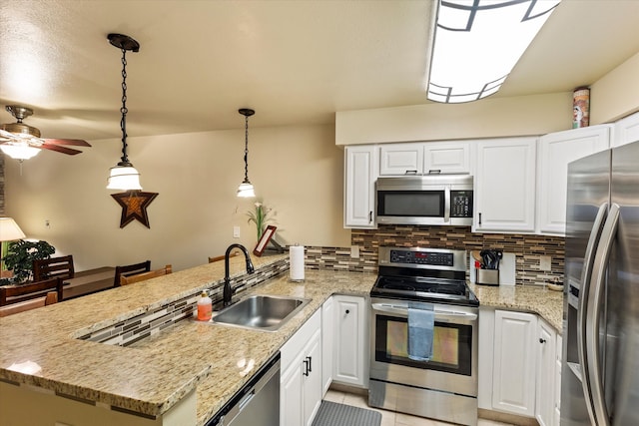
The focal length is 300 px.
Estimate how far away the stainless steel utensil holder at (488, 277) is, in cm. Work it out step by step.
Edge pixels: (475, 277), (499, 277)
Physical size ≈ 19.6 cm
Size in pixels = 499 - 475 = 24 px
Distance from the camera = focal length * physical size / size in pixels = 300 * 19.6 / 24 = 245.0 cm
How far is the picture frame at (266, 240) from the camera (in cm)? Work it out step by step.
Edge pixels: (273, 225), (255, 255)
Physical size ≈ 35.8 cm
Size in pixels = sqrt((273 - 255)^2 + (255 - 225)^2) = 35 px
Distance from the camera = focal length * physical size / size in pixels = 300 * 35.8 / 35 = 306.9 cm
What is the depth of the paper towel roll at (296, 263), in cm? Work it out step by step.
Edge pixels: (296, 245), (296, 281)
Physical size ≈ 30.5 cm
Size in pixels = 281 - 245 = 36 px
Distance from the camera = focal length * physical size / size in pixels = 300 * 30.5 / 36 = 254.2 cm
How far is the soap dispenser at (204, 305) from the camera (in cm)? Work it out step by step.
Edge pixels: (204, 290), (204, 321)
Physical size ≈ 17.6 cm
Size in pixels = 321 - 290 = 31 px
Distance from the camera = focal length * physical size / size in pixels = 300 * 17.6 / 31 = 170.3 cm
